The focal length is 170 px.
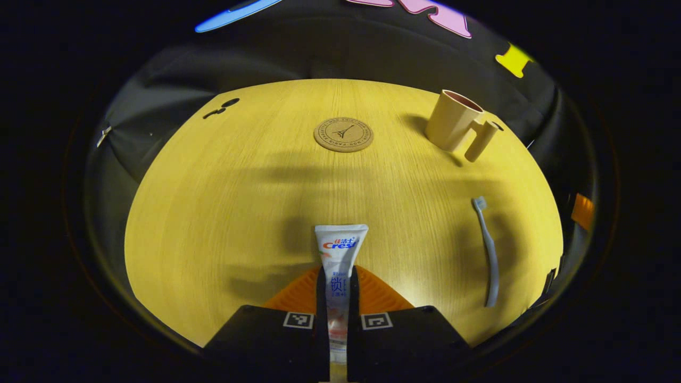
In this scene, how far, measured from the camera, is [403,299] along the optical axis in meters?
0.082

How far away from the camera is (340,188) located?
19.4 centimetres

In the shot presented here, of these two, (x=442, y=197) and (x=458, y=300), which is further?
(x=442, y=197)

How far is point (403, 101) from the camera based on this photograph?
1.122 ft

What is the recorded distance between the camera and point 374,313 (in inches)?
2.77

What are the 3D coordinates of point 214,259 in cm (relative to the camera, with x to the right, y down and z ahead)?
(-13.7, 7.8, 13.5)

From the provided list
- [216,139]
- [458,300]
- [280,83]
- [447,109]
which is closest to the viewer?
[458,300]

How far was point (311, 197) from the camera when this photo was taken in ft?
0.609

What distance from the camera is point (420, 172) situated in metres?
0.216

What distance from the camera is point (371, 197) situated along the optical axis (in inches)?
7.47

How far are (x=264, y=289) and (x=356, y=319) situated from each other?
0.106 m

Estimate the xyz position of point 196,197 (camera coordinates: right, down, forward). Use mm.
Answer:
(-199, 2, 173)

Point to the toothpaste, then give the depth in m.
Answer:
(339, 266), 0.122 m

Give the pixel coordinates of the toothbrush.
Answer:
(493,268)

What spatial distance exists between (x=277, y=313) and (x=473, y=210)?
0.255m

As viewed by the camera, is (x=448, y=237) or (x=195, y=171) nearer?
(x=448, y=237)

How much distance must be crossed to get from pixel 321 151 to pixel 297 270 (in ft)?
0.558

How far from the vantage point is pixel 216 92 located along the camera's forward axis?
14.66 inches

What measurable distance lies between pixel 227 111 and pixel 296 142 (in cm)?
25.3
